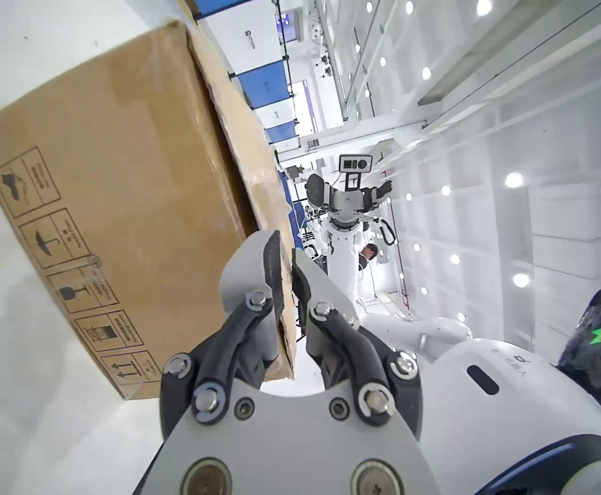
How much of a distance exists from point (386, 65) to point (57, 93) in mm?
8731

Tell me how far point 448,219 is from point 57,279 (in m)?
7.99

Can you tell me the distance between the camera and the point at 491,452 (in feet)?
0.93

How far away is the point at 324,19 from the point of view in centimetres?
618.1

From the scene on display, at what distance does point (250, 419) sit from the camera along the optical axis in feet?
0.20

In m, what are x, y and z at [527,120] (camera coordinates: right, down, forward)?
(4.676, -2.629, 4.008)

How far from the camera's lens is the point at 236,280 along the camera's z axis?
0.307ft

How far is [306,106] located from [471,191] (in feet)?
17.90

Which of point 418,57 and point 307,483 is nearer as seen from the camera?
point 307,483

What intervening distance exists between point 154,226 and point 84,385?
0.498 ft

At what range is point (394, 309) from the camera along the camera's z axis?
8.55m

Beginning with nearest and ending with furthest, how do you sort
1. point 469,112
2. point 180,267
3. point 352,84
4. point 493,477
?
point 180,267
point 493,477
point 469,112
point 352,84

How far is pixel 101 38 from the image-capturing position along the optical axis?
249 millimetres

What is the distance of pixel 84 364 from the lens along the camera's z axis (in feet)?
0.57

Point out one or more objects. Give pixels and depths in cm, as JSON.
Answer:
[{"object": "box", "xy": [118, 196], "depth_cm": 13.1}]

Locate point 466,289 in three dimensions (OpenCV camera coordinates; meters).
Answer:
(5.122, 1.068, 6.434)

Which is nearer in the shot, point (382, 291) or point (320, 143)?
point (320, 143)

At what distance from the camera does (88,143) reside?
121 mm
